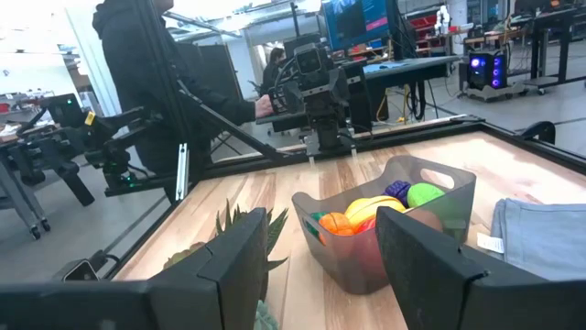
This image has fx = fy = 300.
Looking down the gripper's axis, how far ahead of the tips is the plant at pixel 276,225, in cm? 16.6 cm
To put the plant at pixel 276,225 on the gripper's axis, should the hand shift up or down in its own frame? down
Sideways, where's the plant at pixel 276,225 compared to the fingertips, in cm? left 2.9 cm
